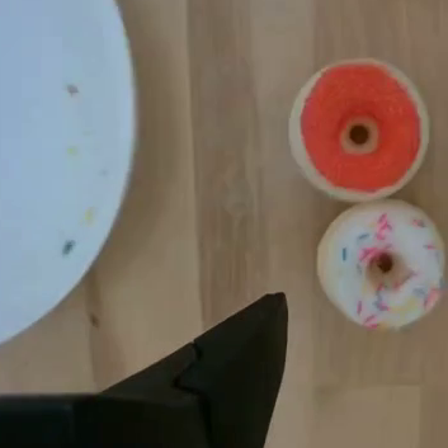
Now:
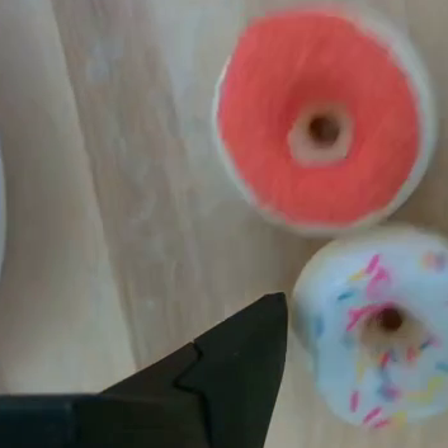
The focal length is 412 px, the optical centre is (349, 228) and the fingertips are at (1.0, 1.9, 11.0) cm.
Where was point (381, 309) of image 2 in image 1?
[382, 251]
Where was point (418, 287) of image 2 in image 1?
[407, 236]
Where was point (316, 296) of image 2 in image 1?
[343, 236]
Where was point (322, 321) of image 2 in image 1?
[346, 251]
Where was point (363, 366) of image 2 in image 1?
[369, 282]
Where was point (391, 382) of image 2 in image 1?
[382, 301]
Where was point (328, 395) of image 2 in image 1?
[343, 301]
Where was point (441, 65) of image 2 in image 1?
[433, 104]
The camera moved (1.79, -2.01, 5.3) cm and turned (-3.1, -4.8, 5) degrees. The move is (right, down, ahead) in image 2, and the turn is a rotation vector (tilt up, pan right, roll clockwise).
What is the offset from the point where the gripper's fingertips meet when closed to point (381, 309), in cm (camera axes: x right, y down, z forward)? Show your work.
Match in image 1: (382, 251)
Lens distortion: small
Without the rotation = (382, 251) rotated by (3.1, 4.8, -5) degrees = (418, 224)
Disparity in y = 224 − 309 = -85 px
Pixels from centre = 224 − 228 = -4 px
Depth = (focal length × move down − pixels from centre × move ahead) / disparity = (412 × (-2.01) − (-4) × 5.3) / (-85) = (-828.12 − (-21.2)) / (-85) = -806.92 / (-85) = 9.5 cm
Right of the camera = (x − centre x) × depth / focal length = (381 − 349) × 9.5 / 412 = 0.7 cm
Down from the camera = (y − centre y) × depth / focal length = (309 − 228) × 9.5 / 412 = 1.9 cm
Offset = (right, down, depth) − fingertips = (0.7, 1.9, 9.5) − (1.0, 1.9, 11.0) = (-0.3, 0.0, -1.5) cm
Between the fingers? yes
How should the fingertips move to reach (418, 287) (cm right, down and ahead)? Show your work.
Match in image 1: (407, 236)
Lens distortion: small
Without the rotation = (407, 236) rotated by (3.1, 4.8, -5) degrees = (442, 207)
Disparity in y = 207 − 287 = -80 px
Pixels from centre = 207 − 228 = -21 px
Depth = (focal length × move down − pixels from centre × move ahead) / disparity = (412 × (-2.01) − (-21) × 5.3) / (-80) = (-828.12 − (-111.3)) / (-80) = -716.82 / (-80) = 9.0 cm
Right of the camera = (x − centre x) × depth / focal length = (418 − 349) × 9.0 / 412 = 1.5 cm
Down from the camera = (y − centre y) × depth / focal length = (287 − 228) × 9.0 / 412 = 1.3 cm
Offset = (right, down, depth) − fingertips = (1.5, 1.3, 9.0) − (1.0, 1.9, 11.0) = (0.5, -0.6, -2.0) cm
Between the fingers? maybe
